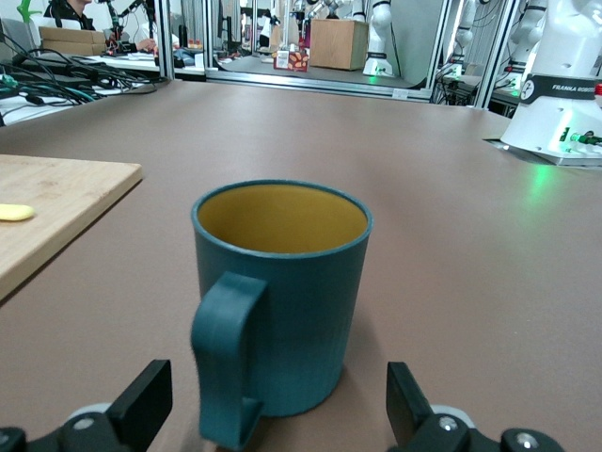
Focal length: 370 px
Prompt: Depth of pixel x=8, y=262 from the viewer? (Unit: inches)
Response: 9.7

Prompt: Depth of pixel x=321, y=314 from the viewer? (Unit: inches)
Response: 5.9

Prompt: Depth of pixel x=44, y=413 from the viewer? (Unit: inches)
Response: 6.7

Prompt: Depth of pixel x=501, y=163 from the viewer? (Unit: inches)
Response: 26.5

Prompt: Depth of pixel x=212, y=355 from the viewer? (Unit: inches)
Response: 4.8

Prompt: Depth of pixel x=193, y=178 from the viewer? (Unit: inches)
Response: 18.2

